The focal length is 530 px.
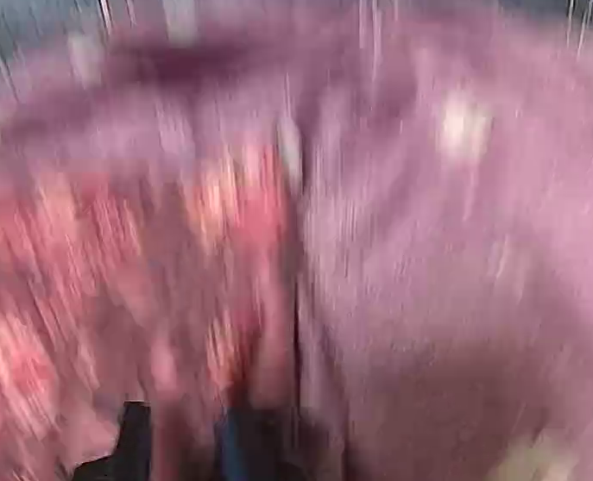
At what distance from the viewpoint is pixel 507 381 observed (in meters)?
0.151

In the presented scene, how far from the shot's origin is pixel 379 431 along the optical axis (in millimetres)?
143

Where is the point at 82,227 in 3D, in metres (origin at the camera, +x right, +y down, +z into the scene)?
(-0.085, -0.006, 0.199)

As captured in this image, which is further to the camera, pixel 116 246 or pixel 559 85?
pixel 559 85

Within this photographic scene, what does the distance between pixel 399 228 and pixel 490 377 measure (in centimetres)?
6.2

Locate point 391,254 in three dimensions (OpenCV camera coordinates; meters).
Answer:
(0.033, 0.005, 0.181)

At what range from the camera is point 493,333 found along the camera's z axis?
162mm

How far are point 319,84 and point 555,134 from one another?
0.112 meters

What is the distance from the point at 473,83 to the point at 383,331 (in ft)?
0.455

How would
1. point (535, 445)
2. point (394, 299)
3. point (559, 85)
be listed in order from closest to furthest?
point (535, 445) < point (394, 299) < point (559, 85)

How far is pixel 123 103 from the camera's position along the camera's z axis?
0.259 metres

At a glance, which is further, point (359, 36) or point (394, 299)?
point (359, 36)

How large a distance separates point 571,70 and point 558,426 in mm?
189

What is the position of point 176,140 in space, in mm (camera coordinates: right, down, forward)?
(-55, -47, 240)

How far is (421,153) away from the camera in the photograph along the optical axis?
0.211 m

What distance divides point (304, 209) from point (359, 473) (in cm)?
9.6

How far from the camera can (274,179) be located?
0.208 meters

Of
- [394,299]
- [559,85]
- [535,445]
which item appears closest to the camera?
[535,445]

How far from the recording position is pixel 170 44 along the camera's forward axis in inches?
10.49

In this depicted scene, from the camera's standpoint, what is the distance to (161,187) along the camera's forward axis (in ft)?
0.697

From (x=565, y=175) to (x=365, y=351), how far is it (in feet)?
0.405

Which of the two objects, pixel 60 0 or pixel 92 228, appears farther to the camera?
pixel 60 0

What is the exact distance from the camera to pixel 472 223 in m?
0.192
